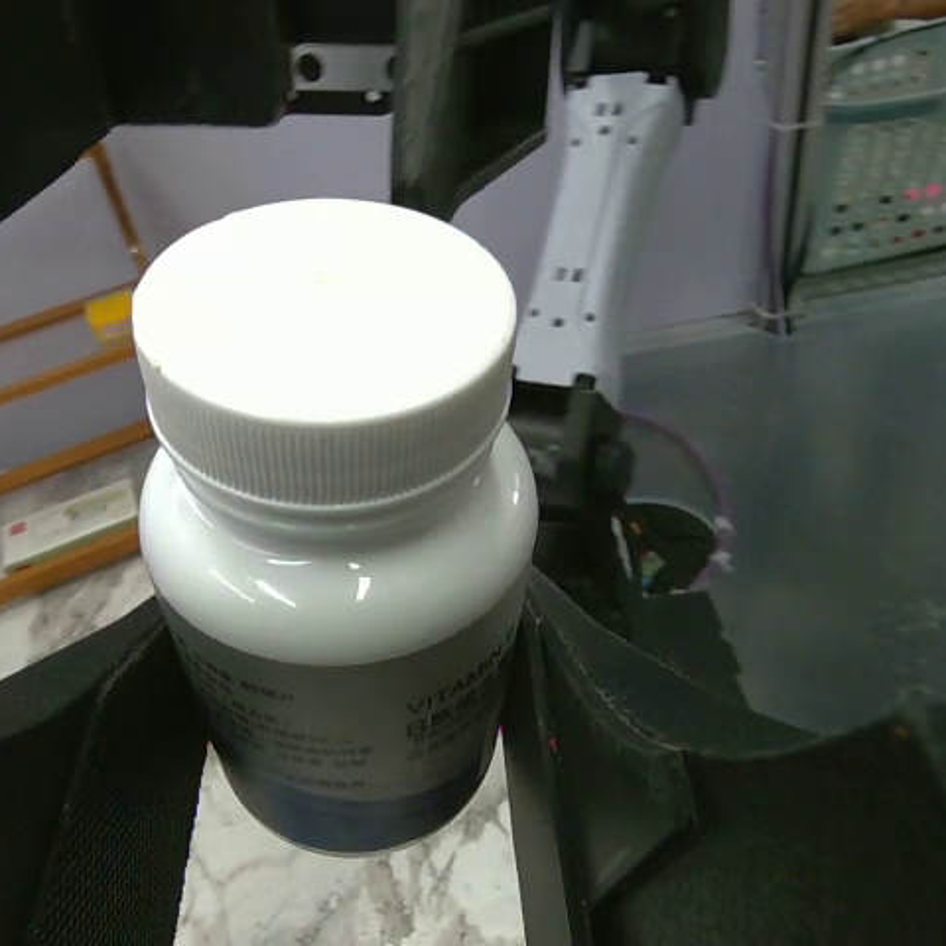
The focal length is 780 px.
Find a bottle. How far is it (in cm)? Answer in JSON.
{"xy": [339, 507], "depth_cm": 7.3}
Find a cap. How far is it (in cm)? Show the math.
Position in the image: (326, 339)
Opposite edges: (138, 352), (511, 352)
Size in pixels = 511 - 138 = 373 px
Actual size ~ 3.5 cm
Depth = focal length * actual size / size in pixels = 780 * 3.5 / 373 = 7.3 cm
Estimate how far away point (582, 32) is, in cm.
43.4
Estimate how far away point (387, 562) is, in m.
0.081
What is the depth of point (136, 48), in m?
0.162
